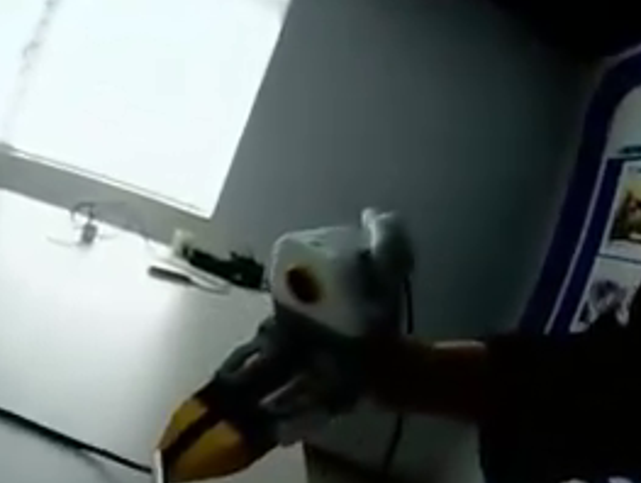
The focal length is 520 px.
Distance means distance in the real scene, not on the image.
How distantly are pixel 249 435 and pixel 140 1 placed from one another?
2721 mm

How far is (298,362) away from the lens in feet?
1.066

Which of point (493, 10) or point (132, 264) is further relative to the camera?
point (493, 10)

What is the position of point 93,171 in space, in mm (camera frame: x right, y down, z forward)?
(-1121, -394, 2456)

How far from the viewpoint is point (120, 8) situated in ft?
8.016

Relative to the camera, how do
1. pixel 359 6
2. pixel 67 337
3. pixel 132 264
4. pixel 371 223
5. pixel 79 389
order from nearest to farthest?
1. pixel 371 223
2. pixel 79 389
3. pixel 67 337
4. pixel 132 264
5. pixel 359 6

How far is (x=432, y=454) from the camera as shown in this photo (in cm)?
255.3

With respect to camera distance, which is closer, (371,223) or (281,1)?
(371,223)

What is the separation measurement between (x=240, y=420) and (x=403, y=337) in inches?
5.11

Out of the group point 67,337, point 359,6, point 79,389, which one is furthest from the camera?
point 359,6

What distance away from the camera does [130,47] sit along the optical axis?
2.453 meters

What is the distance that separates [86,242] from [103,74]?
1.519 metres

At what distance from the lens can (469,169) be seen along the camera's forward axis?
8.144ft

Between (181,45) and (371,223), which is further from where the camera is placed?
(181,45)

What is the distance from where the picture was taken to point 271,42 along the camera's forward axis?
2484mm

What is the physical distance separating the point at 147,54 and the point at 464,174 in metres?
1.654

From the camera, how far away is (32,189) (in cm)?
239.3

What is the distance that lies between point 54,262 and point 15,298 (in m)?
0.336

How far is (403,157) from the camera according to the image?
8.095 ft

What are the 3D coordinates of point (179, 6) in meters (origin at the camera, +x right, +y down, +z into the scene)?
(-0.621, -1.264, 2.456)

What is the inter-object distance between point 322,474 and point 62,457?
2.291 metres

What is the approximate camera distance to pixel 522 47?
2.477 m

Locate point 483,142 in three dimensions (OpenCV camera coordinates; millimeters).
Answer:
(834, -517, 2480)
